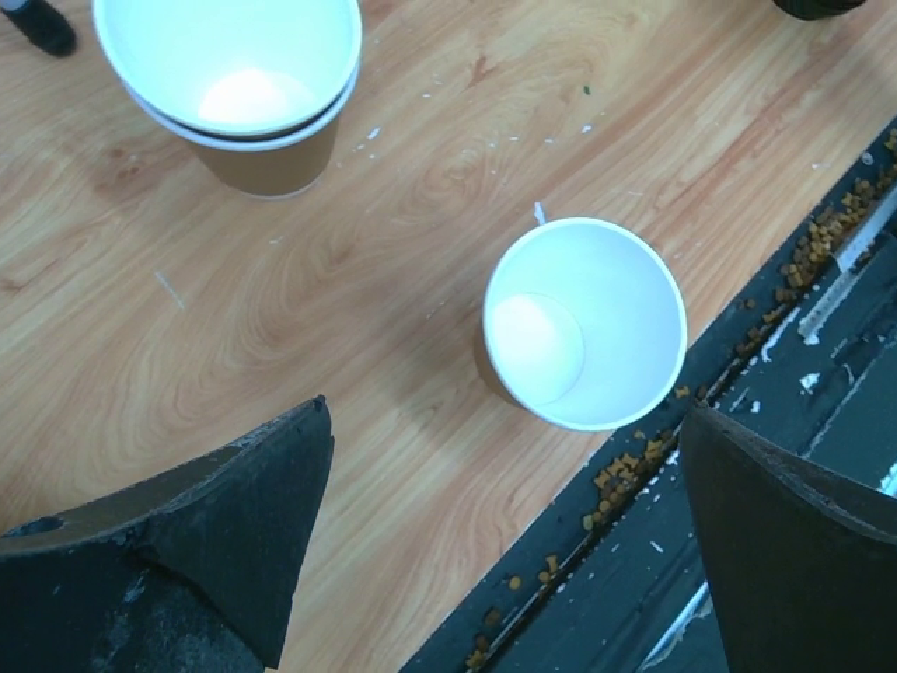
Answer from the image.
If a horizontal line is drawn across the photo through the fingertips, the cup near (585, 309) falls above it.
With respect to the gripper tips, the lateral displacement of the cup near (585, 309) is 1.6 inches to the right.
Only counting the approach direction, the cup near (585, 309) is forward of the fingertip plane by 5.4 inches.
